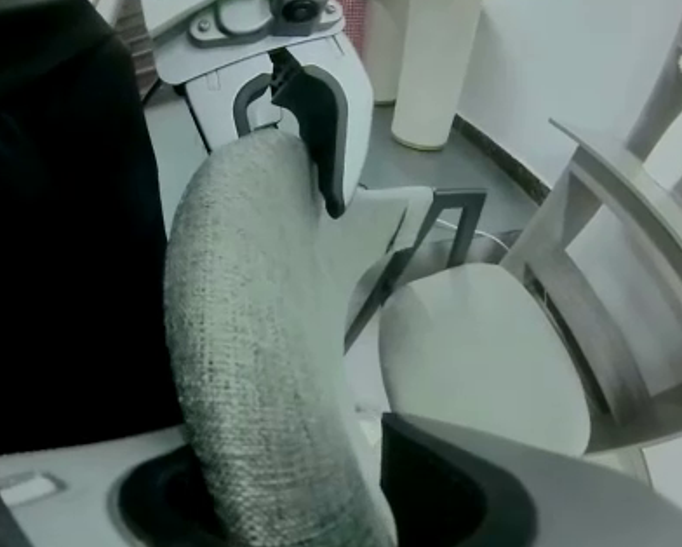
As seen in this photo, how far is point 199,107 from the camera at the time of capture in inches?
4.58

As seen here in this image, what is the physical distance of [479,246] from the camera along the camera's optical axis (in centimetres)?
87.9

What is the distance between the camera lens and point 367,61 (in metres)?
1.412

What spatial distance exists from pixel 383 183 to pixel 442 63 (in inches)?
23.29

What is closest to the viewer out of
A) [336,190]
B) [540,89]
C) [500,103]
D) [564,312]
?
[336,190]

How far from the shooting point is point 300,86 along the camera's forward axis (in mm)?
149

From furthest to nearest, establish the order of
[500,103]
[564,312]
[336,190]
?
[500,103] > [564,312] > [336,190]

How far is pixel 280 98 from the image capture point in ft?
0.585

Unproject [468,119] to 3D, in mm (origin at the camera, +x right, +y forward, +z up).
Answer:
(721, 1288, 862)

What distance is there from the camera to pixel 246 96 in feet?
0.415

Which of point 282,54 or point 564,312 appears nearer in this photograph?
point 282,54

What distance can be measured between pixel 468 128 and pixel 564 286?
1017 millimetres

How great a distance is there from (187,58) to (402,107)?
1.286 meters

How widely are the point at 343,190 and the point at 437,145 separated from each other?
128.2cm

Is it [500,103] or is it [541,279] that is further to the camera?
[500,103]

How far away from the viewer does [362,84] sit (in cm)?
14.3

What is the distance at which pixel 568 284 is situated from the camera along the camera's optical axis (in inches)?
28.53

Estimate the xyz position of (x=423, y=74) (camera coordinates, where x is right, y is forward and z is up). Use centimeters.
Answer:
(36.3, 96.0, 85.6)

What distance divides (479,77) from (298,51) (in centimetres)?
153.6

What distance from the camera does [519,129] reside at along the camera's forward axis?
1004 mm

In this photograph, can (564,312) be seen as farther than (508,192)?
No

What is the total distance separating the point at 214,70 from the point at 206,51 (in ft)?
0.037

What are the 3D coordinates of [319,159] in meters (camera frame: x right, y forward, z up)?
(-0.014, 0.172, 0.078)
